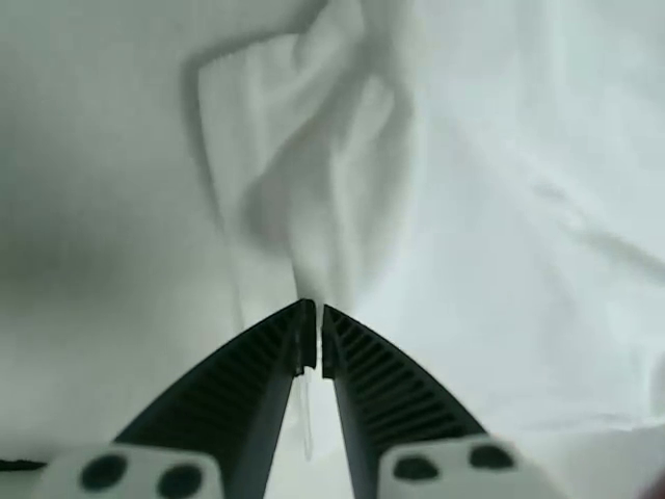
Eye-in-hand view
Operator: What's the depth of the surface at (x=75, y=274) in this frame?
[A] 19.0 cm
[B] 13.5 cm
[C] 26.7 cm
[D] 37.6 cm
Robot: B
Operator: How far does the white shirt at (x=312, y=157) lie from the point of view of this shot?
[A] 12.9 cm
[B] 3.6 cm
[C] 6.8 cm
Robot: A
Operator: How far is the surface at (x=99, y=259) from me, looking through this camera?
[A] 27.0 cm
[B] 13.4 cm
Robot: B
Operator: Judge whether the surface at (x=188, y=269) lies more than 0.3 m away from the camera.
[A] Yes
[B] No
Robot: B
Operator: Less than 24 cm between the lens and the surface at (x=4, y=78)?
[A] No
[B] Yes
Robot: B
